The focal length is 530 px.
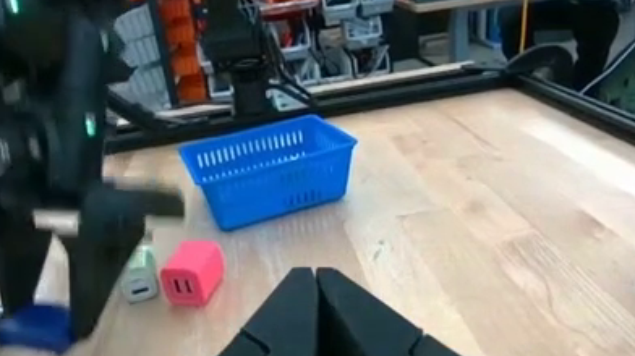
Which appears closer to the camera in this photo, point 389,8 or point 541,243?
point 541,243

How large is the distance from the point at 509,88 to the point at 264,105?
0.34 metres

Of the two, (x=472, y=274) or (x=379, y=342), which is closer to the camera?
(x=379, y=342)

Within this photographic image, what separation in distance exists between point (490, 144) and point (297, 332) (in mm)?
548

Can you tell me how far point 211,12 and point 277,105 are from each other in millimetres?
157

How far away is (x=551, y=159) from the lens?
539mm

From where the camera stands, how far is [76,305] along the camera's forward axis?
1.006ft

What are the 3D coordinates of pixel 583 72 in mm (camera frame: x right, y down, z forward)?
(1281, -512, 2713)

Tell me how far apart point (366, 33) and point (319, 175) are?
71.49 inches

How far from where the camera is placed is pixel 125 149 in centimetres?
72.1

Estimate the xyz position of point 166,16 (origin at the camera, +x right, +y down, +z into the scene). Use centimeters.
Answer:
(-71.1, -75.1, 241.7)

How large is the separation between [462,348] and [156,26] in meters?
2.42

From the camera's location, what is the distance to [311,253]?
426 mm

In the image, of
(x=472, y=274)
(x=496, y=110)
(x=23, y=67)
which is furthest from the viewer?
(x=496, y=110)

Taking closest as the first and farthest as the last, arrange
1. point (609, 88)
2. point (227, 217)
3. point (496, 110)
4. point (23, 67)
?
point (23, 67)
point (227, 217)
point (496, 110)
point (609, 88)

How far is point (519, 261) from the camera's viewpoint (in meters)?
0.39

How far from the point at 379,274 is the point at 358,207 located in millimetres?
109

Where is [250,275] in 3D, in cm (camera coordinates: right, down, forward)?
(-5.3, 7.7, 40.5)

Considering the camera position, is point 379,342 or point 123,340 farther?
point 123,340

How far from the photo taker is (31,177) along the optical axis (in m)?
0.28

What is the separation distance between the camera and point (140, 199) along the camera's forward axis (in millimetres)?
288

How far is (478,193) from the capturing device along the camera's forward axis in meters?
0.49

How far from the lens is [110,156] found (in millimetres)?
707
